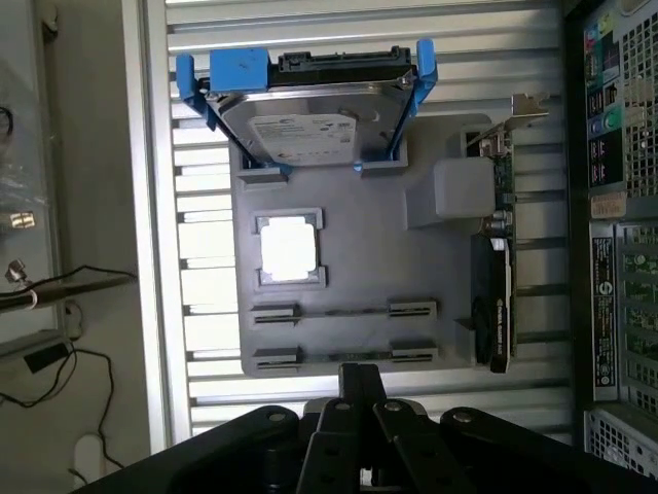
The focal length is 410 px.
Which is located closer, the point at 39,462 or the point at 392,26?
the point at 392,26

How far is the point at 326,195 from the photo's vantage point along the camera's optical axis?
1.095ft

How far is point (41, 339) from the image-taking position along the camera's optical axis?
1069 mm

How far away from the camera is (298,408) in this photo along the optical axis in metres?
0.34

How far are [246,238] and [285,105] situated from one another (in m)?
0.16

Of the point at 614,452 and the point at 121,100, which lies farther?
the point at 121,100

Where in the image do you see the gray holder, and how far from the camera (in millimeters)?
[360,247], 333 millimeters

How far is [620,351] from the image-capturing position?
31.4 cm

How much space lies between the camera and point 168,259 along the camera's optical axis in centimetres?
34.7

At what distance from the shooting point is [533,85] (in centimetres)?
33.0

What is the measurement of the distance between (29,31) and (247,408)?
130.4 cm

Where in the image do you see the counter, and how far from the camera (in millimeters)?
[206, 401], 347 millimeters

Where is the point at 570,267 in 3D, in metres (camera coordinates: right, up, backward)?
(0.195, -0.012, -0.324)

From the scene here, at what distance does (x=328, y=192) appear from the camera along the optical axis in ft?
1.09

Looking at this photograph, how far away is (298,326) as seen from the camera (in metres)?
0.34

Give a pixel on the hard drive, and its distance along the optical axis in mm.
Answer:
(303, 128), 235 mm

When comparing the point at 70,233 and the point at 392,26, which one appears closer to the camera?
the point at 392,26

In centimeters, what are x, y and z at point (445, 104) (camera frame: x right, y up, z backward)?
(9.8, 12.2, -33.5)

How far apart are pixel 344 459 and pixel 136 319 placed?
127.9 centimetres

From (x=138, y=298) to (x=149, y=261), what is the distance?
0.96 m
